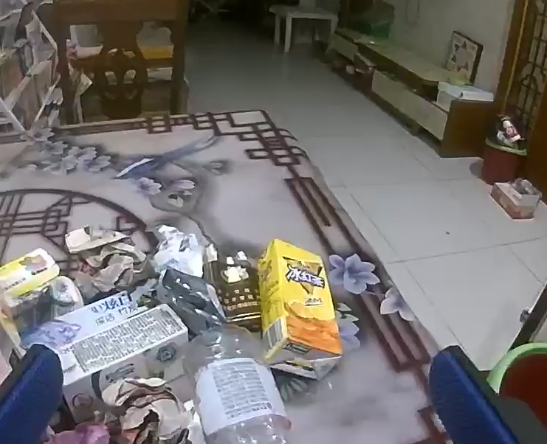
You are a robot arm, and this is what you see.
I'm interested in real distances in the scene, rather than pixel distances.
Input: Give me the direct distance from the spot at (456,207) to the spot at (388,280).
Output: Roughly 1.83 meters.
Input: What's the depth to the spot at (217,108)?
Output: Roughly 2.96 meters.
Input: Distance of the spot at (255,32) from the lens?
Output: Roughly 5.09 meters.
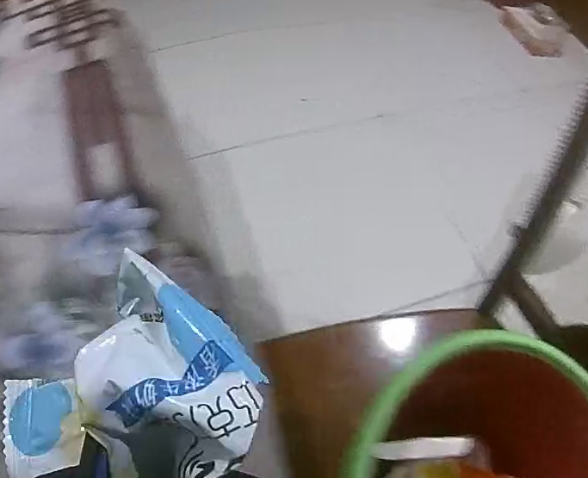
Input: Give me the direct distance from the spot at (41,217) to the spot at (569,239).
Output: Roughly 0.61 meters.
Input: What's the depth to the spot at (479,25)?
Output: Roughly 1.91 meters.
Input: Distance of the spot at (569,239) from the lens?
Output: Roughly 0.63 meters.
